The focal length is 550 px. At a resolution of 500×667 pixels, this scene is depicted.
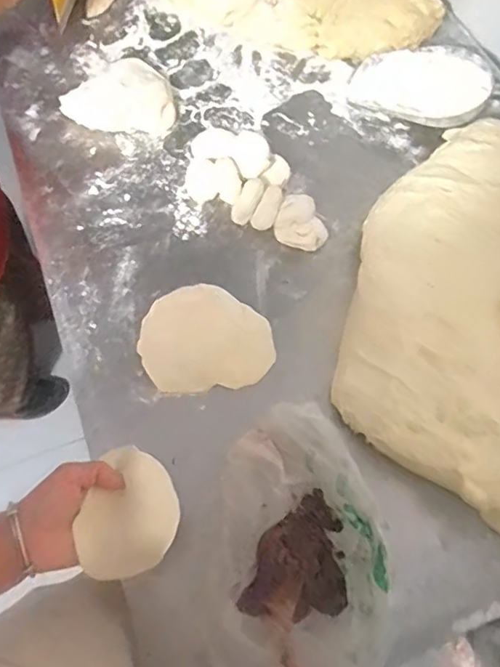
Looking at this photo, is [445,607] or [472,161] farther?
[472,161]

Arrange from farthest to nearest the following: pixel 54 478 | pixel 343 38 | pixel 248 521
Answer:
pixel 343 38
pixel 248 521
pixel 54 478

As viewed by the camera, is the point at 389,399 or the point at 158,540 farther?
the point at 389,399

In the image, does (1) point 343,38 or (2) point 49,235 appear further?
(1) point 343,38

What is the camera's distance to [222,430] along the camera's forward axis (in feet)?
2.13

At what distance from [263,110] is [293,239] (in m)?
0.25

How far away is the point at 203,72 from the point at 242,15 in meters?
0.13

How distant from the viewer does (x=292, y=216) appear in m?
0.74

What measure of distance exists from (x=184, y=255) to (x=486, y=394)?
406 millimetres

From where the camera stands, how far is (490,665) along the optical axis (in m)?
0.82

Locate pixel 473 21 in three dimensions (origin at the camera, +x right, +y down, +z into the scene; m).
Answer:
(0.381, -0.533, 0.923)

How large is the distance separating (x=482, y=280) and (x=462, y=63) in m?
0.41

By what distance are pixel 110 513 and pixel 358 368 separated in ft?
1.01

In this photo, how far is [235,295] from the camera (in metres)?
0.73

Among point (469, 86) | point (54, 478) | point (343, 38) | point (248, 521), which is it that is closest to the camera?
point (54, 478)

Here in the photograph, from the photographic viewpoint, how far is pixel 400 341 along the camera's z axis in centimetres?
61.3

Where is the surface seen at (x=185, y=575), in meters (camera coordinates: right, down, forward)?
(-0.066, 0.245, 0.575)

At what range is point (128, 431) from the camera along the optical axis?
0.66 meters

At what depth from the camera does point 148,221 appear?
0.77 m

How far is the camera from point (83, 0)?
2.998 ft

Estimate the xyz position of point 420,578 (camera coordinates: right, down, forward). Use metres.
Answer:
(0.175, 0.251, 0.593)

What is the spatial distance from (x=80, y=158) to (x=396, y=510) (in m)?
0.64

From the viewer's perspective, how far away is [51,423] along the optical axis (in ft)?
4.75
